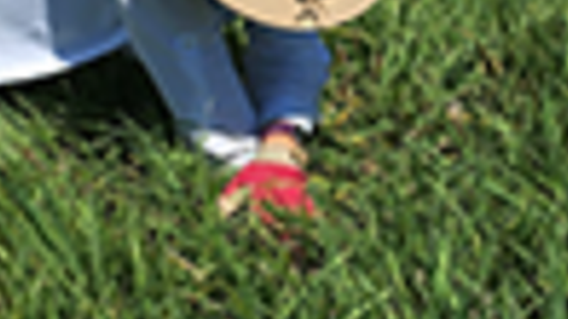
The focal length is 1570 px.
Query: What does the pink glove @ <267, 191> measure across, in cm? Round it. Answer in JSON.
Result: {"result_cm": 11}
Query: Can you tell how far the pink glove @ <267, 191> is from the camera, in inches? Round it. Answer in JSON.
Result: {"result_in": 76}
